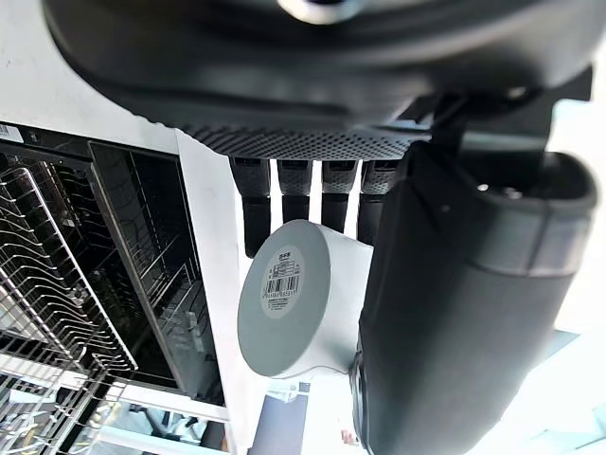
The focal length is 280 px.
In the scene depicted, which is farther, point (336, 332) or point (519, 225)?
point (336, 332)

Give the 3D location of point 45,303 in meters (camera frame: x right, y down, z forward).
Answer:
(-0.442, 0.100, 0.453)

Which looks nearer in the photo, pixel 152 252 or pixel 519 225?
pixel 519 225

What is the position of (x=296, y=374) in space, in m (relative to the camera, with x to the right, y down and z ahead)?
(-0.007, 0.044, 0.094)

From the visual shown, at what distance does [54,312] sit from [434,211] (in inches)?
24.86

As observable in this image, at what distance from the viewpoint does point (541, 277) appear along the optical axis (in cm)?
4.2

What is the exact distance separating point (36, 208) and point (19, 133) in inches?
4.48

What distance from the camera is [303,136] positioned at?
0.293 ft

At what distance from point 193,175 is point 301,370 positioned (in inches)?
7.06

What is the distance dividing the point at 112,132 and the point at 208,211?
0.374ft

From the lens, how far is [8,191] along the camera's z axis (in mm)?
314

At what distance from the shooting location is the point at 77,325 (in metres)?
0.494

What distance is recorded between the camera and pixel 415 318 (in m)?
0.052

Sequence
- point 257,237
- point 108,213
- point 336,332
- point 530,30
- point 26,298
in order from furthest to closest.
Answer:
point 26,298 → point 108,213 → point 257,237 → point 336,332 → point 530,30

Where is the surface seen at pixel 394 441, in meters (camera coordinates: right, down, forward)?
(0.018, 0.047, 0.067)

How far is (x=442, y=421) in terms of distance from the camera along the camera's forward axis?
0.058 m

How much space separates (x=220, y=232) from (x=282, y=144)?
17.3 cm

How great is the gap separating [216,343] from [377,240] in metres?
0.380

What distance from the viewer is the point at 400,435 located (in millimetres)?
65

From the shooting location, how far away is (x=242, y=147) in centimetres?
9.6

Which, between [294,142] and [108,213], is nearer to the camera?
[294,142]

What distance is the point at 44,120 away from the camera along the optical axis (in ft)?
0.808

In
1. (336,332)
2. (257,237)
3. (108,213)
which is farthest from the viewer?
(108,213)
